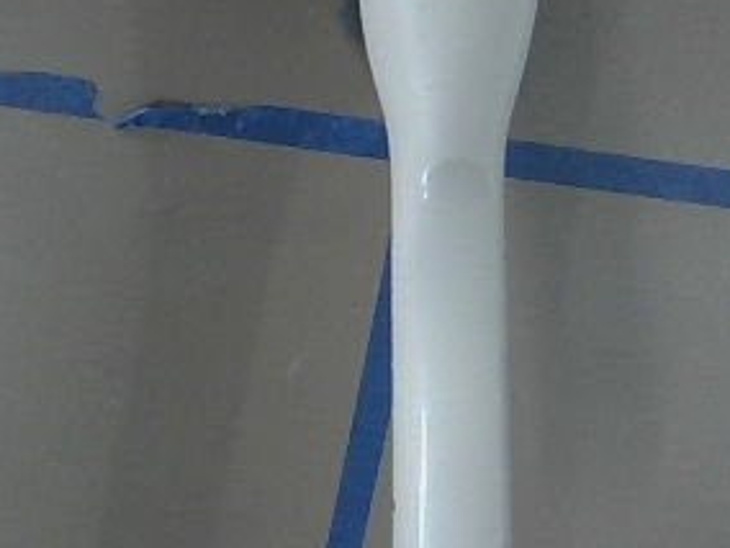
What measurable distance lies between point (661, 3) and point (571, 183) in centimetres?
4.9

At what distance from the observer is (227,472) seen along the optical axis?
12.92 inches

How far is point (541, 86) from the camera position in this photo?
0.302 m

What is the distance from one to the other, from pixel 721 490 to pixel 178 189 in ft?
0.565

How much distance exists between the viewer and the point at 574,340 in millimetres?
327

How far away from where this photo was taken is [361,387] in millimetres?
324

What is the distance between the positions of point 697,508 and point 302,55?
0.169m

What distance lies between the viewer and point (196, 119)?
0.294 meters

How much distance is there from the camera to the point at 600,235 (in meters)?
0.317

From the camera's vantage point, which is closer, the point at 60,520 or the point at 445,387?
the point at 445,387

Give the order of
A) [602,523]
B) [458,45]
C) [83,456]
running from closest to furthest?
[458,45], [83,456], [602,523]

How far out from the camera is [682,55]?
0.304 metres

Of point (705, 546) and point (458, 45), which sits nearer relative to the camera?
point (458, 45)

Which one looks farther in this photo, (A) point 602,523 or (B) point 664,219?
(A) point 602,523

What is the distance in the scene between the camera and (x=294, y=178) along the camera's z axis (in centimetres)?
30.2

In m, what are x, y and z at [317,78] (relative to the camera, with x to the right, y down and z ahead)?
(-0.012, -0.048, 0.294)

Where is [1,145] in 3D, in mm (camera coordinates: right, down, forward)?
(-91, -32, 290)

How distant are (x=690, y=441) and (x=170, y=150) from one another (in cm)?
16.2

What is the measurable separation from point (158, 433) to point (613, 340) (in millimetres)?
124

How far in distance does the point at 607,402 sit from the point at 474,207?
109 millimetres

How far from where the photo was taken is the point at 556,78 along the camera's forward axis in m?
0.302

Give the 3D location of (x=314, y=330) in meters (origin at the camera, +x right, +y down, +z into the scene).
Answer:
(-0.013, 0.015, 0.317)

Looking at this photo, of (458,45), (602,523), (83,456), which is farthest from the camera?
(602,523)
